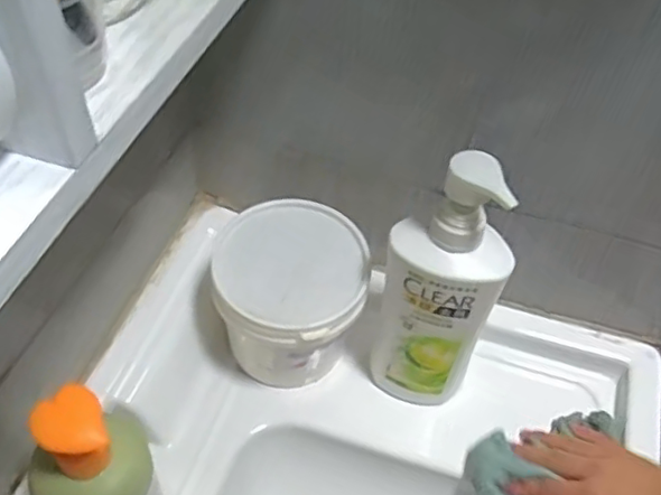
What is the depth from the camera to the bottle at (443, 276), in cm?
51.8
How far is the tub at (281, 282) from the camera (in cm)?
58.2
